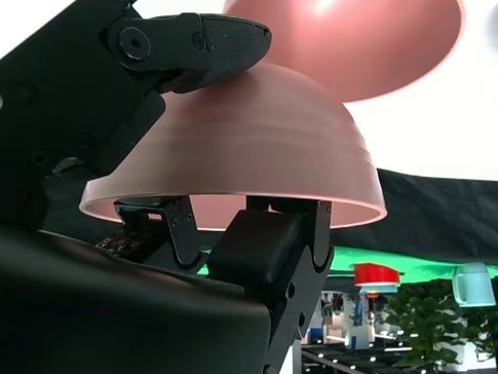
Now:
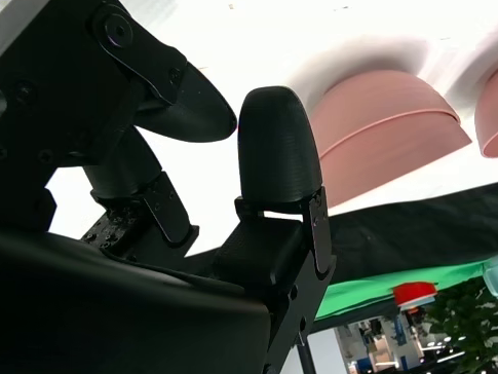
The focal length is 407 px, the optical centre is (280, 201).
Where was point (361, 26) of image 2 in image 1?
out of view
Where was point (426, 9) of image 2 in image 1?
out of view
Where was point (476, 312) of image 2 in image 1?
[435, 316]
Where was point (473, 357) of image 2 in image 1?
[419, 355]
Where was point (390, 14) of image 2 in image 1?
out of view
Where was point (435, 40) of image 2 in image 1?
out of view
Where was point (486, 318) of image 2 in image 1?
[442, 323]
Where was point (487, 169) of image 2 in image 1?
[495, 161]
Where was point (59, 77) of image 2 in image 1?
on the gripper
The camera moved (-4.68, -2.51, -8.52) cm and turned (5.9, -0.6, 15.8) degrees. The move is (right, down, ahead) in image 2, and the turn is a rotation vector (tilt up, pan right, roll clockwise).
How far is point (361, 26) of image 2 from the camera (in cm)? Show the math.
In image 1: out of view, so can't triangulate
Depth by eye ≈ 26.8 cm
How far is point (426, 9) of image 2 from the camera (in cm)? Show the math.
In image 1: out of view, so can't triangulate
Depth by eye ≈ 27.0 cm
